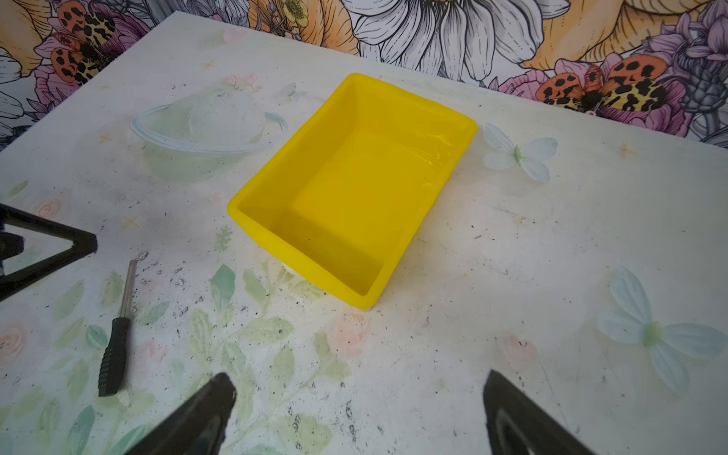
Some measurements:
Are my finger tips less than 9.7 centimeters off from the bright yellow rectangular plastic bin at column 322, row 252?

No

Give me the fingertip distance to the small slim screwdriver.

32.9 centimeters

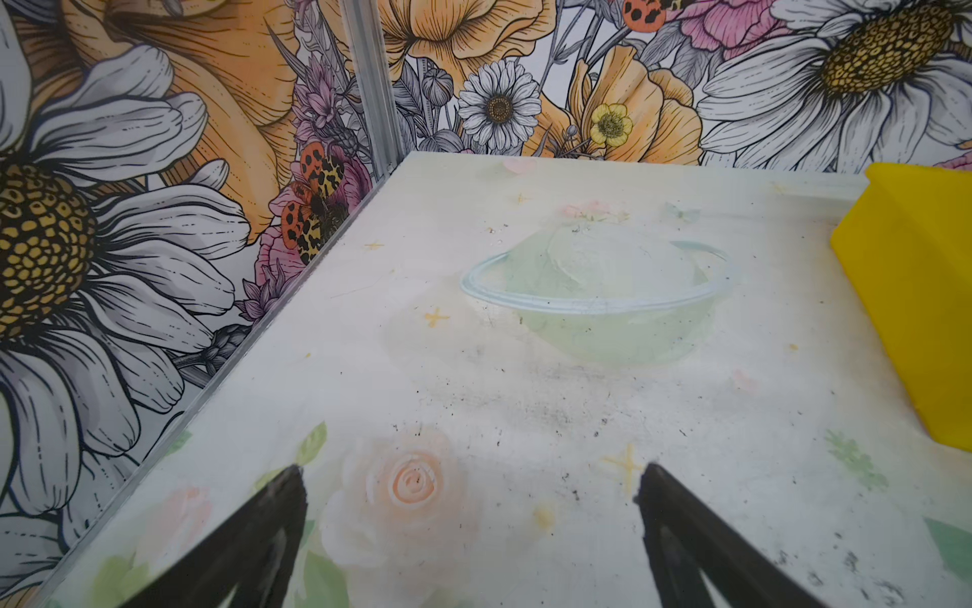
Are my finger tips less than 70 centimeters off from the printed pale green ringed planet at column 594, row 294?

Yes

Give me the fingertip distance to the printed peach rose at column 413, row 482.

14.7 centimeters

